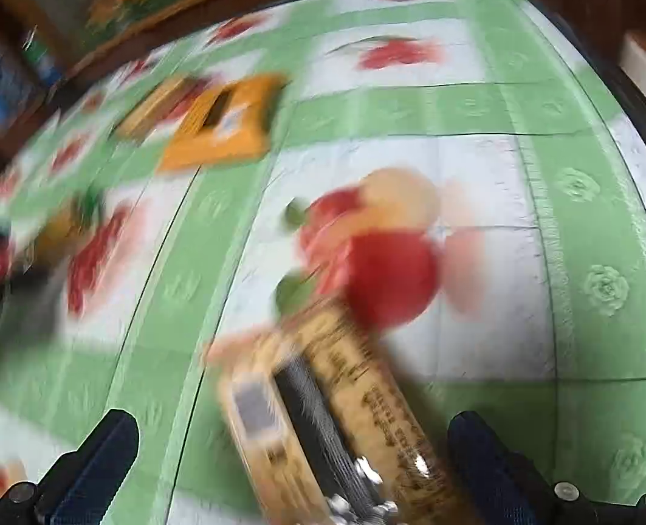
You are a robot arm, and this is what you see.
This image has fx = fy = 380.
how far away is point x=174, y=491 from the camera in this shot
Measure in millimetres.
128 millimeters
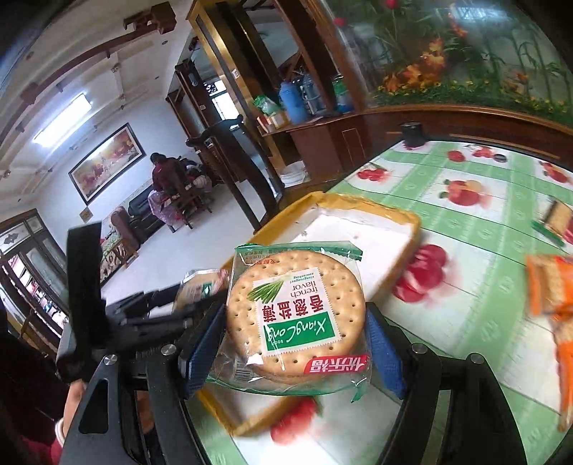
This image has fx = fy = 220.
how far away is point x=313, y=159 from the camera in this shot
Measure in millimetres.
1586 millimeters
